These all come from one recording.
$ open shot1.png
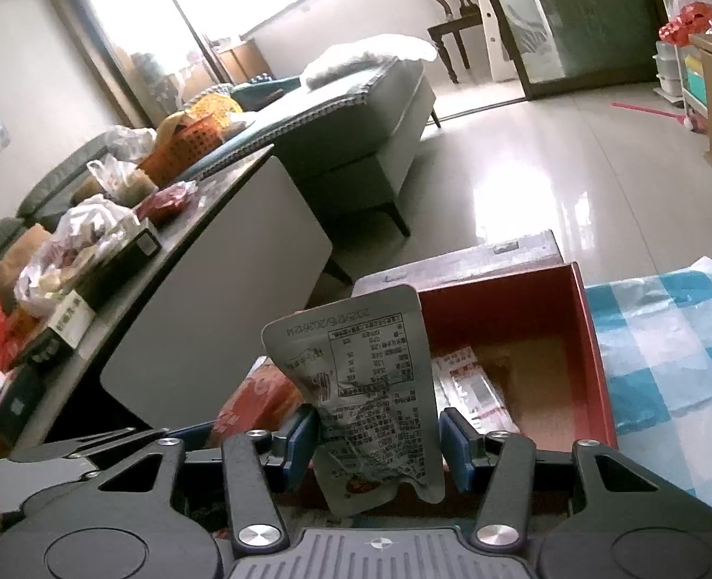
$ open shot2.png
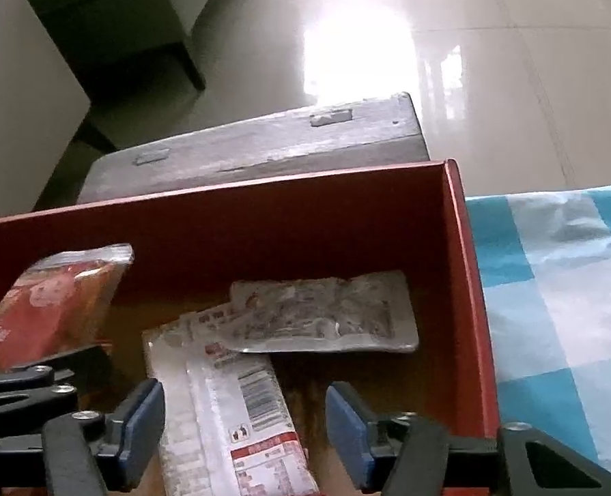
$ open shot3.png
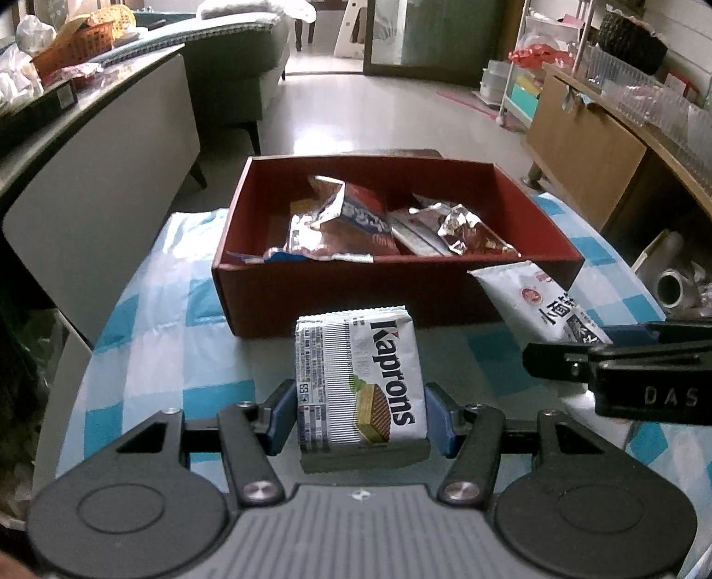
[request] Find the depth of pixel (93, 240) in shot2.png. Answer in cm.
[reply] 26.1 centimetres
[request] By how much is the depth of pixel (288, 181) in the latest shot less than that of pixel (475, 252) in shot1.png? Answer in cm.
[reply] 14.4 centimetres
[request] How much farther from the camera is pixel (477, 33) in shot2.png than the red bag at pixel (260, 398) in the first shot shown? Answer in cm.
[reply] 64.8 centimetres
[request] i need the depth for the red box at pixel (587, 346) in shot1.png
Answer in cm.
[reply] 23.7 centimetres
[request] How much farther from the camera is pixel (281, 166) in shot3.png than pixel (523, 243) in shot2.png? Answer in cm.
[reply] 7.7 centimetres
